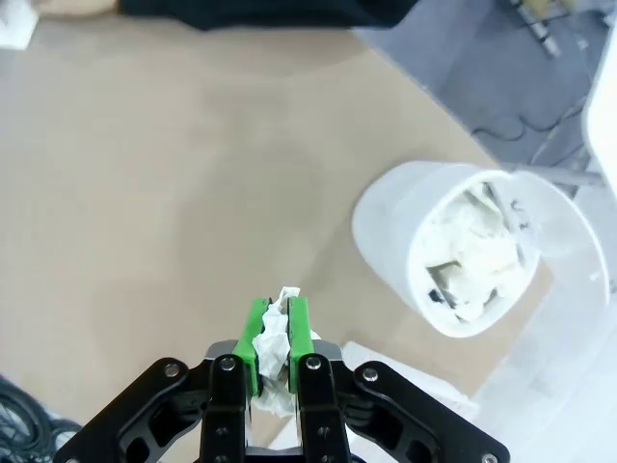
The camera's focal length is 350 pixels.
Depth comparison of pixel x=76, y=402 and the open bin near x=463, y=253: the farther is pixel x=76, y=402.
From the viewpoint of this photo, pixel x=483, y=38 is 49.2 inches away.
The paper near x=277, y=338 appears at a camera distance of 5.2 inches.
The camera sees pixel x=385, y=247 at a depth of 11.5 inches.
From where the picture was taken, pixel x=191, y=48 is about 11.4 inches away.
The z-distance from the camera to pixel x=159, y=209 is 12.7 inches.
Of pixel x=266, y=372 and pixel x=440, y=154, the shallower in depth is pixel x=266, y=372.
The distance of the open bin near x=463, y=253 from the paper near x=277, y=338 is about 7.2 inches.
